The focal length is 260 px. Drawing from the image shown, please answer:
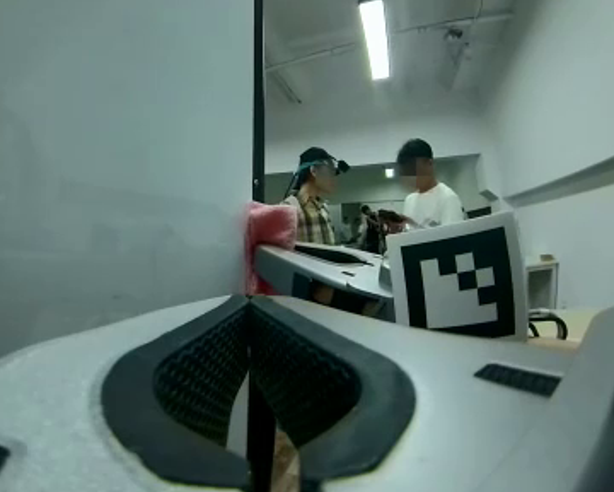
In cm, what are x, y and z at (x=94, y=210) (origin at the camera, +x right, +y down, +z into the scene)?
(-10.6, -1.2, 10.3)

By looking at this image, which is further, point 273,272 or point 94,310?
point 273,272

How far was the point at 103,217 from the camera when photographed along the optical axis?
0.108 metres

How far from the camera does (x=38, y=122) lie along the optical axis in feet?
0.216

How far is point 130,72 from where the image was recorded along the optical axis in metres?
0.104

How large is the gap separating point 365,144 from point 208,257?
3.998m

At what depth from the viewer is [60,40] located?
61 millimetres

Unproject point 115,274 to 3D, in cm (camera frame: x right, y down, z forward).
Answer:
(-10.1, 2.1, 11.8)

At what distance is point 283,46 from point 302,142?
1619 mm

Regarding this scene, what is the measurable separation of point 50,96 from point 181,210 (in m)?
0.107

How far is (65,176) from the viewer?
0.085 meters

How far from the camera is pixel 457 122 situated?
132.19 inches

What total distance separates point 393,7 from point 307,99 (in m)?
2.232

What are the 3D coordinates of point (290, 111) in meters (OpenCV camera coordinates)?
(-0.206, -2.228, 3.945)

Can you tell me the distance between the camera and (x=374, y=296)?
0.151 metres

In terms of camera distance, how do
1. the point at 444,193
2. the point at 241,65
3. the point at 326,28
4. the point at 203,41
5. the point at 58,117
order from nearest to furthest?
1. the point at 58,117
2. the point at 203,41
3. the point at 241,65
4. the point at 444,193
5. the point at 326,28

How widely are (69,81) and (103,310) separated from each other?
0.122 meters

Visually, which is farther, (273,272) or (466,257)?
(273,272)

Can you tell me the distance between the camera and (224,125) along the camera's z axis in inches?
7.64

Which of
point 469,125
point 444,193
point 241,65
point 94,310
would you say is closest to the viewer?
point 94,310

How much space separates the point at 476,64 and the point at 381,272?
13.048 ft

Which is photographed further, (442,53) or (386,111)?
(386,111)

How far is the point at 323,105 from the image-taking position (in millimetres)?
3806
